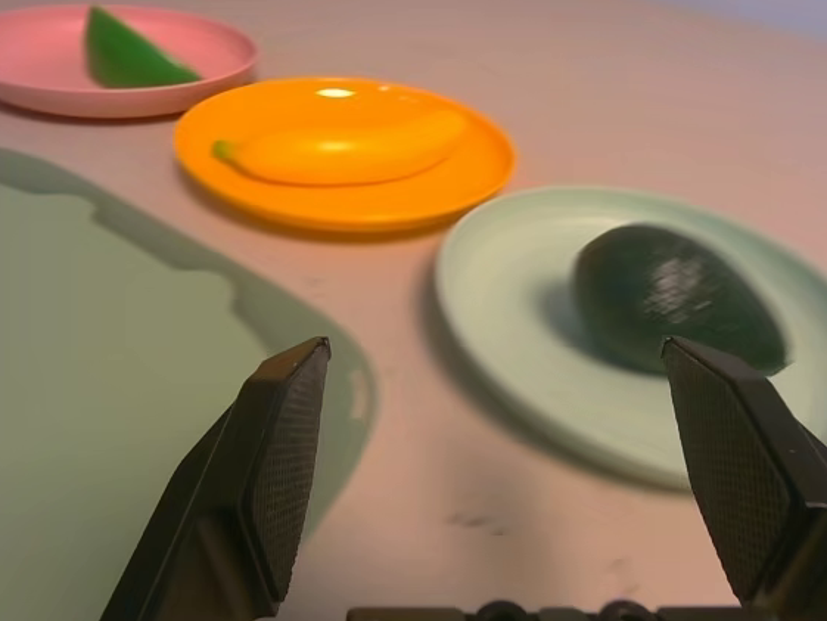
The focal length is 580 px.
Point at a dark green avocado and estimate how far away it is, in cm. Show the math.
Pixel: (647, 285)
Edge pixels: (573, 297), (759, 300)
Apparent size = √((759 − 573)² + (300 − 297)²) = 186 px
Physical size ≈ 7.1 cm
Depth = focal length × physical size ÷ apparent size = 580 × 7.1 ÷ 186 = 22.1 cm
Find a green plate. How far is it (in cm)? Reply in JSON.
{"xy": [506, 257], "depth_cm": 28.1}
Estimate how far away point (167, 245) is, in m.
0.262
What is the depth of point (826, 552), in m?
0.076
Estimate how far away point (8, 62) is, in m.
0.375
